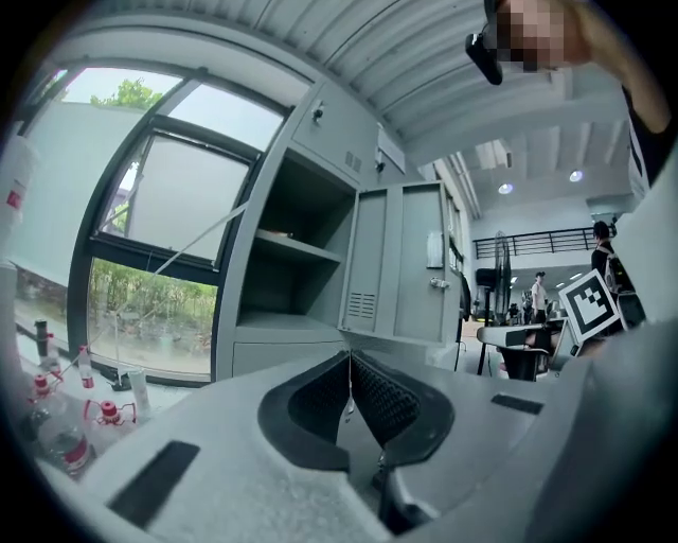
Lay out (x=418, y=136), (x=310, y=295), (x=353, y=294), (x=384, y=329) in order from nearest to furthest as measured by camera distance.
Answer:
1. (x=384, y=329)
2. (x=353, y=294)
3. (x=310, y=295)
4. (x=418, y=136)

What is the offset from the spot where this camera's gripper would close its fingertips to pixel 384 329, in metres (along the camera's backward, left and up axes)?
(-0.238, -0.084, -0.079)

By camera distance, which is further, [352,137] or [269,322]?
[352,137]

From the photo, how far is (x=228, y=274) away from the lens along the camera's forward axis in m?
0.25

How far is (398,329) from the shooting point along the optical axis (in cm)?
34.1

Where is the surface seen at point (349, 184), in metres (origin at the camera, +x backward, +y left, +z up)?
(-0.445, -0.016, 0.262)

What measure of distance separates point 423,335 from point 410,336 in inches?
1.09

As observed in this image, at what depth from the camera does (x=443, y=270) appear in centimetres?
32.2

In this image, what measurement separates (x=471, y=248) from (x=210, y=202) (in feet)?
20.05

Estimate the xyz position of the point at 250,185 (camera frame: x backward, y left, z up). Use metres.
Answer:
(-0.834, 0.572, 0.530)

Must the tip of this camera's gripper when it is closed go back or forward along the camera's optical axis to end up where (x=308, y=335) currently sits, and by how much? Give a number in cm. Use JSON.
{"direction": "forward", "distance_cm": 23.3}

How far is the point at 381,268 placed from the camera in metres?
0.39

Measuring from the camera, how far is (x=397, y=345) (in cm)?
57.4

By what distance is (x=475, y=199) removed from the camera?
4.51 meters

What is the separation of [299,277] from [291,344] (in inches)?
15.97

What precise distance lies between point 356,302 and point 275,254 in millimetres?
315

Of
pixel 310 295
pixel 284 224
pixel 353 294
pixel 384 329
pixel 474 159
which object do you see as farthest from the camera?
pixel 474 159

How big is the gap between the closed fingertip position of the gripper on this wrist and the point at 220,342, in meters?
0.26

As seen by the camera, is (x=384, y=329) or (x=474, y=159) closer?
(x=384, y=329)

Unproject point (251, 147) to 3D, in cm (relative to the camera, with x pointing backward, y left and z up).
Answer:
(-84.4, 62.8, 84.2)

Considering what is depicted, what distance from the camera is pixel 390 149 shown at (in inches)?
24.74

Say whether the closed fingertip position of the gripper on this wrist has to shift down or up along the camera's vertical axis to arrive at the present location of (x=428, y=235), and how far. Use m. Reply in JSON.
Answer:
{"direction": "up", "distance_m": 0.139}

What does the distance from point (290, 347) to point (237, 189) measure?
41.72 inches

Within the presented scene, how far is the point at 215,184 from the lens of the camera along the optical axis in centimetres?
77.5

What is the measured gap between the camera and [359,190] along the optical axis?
47.1 centimetres

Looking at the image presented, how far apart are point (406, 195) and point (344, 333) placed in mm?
413
